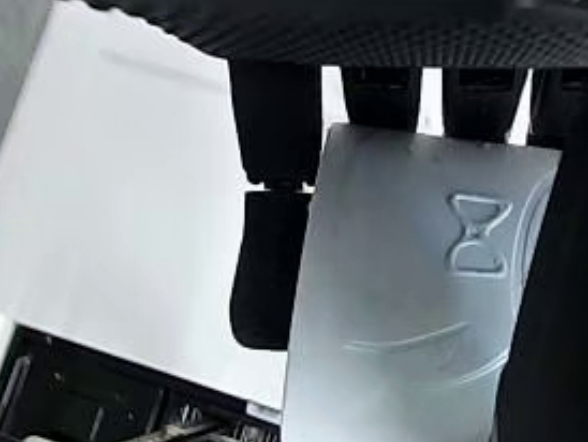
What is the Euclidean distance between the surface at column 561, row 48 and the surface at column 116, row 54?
approximately 102.5 centimeters

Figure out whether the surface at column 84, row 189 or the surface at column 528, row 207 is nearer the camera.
the surface at column 528, row 207

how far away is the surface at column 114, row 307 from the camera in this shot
approximately 99.9 centimeters

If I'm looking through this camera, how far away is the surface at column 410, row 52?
approximately 8.8 centimeters

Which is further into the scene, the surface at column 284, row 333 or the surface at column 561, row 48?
the surface at column 284, row 333

